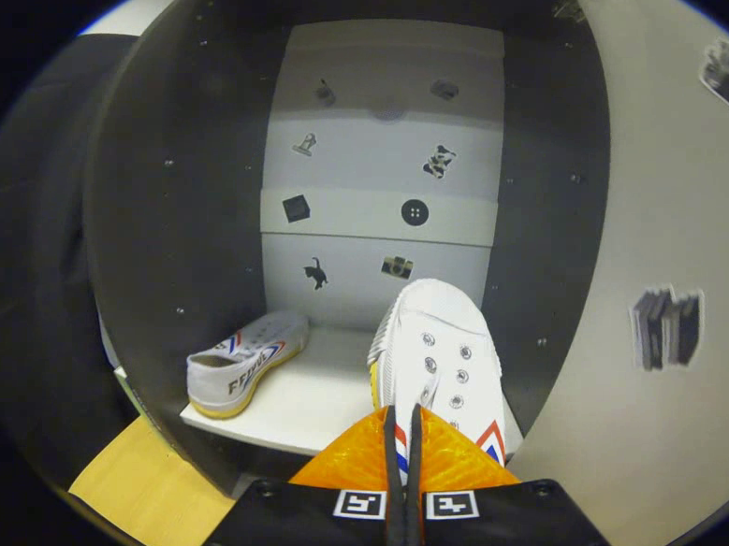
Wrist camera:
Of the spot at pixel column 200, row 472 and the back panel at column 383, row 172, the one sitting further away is the back panel at column 383, row 172.
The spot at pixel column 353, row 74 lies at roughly 36.3 cm from the camera.
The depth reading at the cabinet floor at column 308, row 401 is 29.0 cm.
